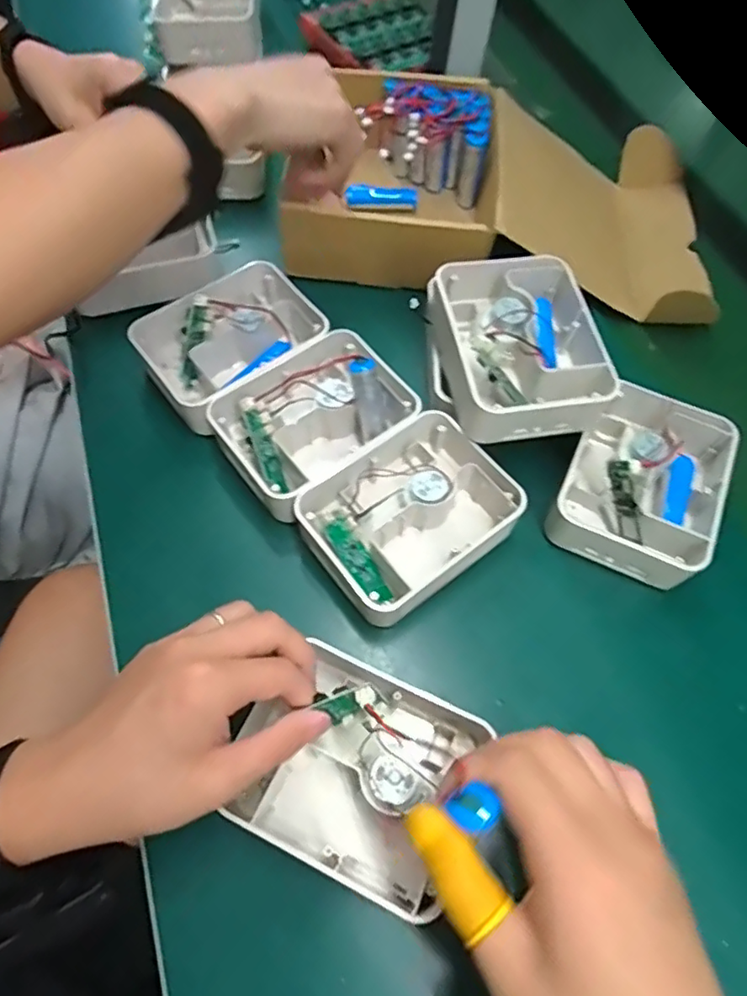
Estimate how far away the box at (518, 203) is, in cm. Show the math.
Opposite edges: (278, 225), (711, 283)
Actual size ≈ 40.4 cm
Apparent size = √((711 − 278)² + (283 − 225)²) = 437 px
Focal length ≈ 600 px
Depth = focal length × actual size / apparent size = 600 × 40.4 / 437 = 55.5 cm
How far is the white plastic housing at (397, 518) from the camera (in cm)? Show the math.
Opposite edges: (328, 574), (487, 454)
Actual size ≈ 13.6 cm
Apparent size = √((487 − 328)² + (574 − 454)²) = 199 px
Depth = focal length × actual size / apparent size = 600 × 13.6 / 199 = 41.0 cm
